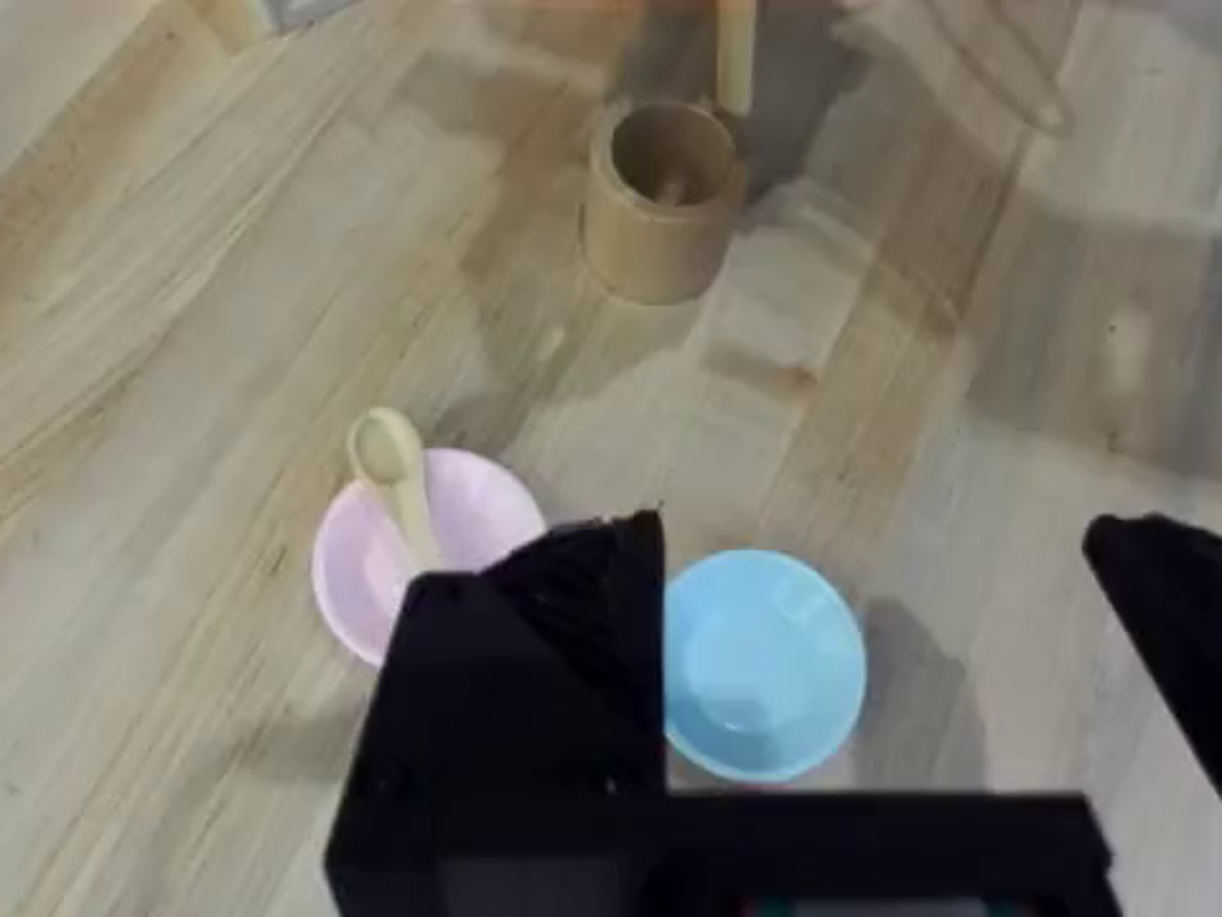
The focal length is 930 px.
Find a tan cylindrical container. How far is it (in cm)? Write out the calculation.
Location: (665, 164)
Edges: (653, 304), (675, 104)
Size in pixels = √((675 - 653)² + (304 - 104)²) = 201 px
Actual size ≈ 7.4 cm
Distance = focal length · actual size / size in pixels = 930 · 7.4 / 201 = 34.2 cm
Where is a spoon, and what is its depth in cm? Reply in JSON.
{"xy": [383, 436], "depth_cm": 32.3}
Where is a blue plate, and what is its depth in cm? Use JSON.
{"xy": [762, 635], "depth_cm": 32.9}
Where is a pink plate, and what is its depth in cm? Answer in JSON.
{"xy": [484, 510], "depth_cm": 32.9}
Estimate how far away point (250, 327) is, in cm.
34.9
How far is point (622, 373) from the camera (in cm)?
36.3
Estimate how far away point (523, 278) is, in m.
0.371
